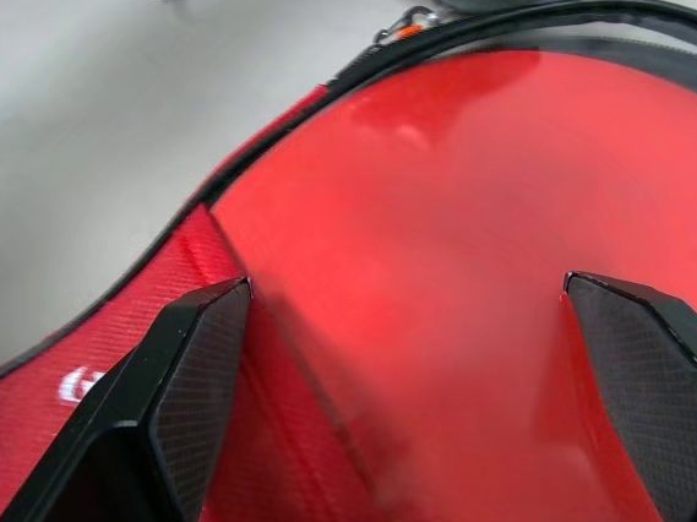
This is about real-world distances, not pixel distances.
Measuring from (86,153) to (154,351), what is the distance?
12.3cm

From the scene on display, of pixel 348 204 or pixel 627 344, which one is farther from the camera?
pixel 348 204

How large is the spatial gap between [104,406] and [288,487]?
0.131 feet

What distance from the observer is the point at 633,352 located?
78 millimetres

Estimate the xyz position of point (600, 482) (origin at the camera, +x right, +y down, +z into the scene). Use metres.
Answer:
(0.046, 0.040, 0.088)

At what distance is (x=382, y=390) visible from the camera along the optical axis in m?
0.098

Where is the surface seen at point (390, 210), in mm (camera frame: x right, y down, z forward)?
(10, -12, 117)

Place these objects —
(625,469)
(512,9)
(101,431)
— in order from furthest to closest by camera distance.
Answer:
(512,9) > (625,469) > (101,431)

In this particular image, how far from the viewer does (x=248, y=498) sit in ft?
0.283

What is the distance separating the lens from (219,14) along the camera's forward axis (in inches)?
7.46

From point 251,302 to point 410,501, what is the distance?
0.170ft

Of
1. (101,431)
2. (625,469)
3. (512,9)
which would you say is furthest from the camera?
(512,9)

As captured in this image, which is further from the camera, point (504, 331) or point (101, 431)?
point (504, 331)

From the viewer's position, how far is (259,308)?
0.108 meters

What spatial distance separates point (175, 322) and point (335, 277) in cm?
4.3

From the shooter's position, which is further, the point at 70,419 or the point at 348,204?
the point at 348,204

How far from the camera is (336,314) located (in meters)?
0.107

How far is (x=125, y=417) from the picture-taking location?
61 millimetres

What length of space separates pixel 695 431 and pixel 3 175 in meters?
0.199

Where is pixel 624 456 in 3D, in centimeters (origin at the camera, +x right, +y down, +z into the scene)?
(5.0, 3.6, 8.8)

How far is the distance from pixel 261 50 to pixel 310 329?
118 millimetres

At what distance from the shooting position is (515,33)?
13.6 centimetres

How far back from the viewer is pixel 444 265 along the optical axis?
110 mm
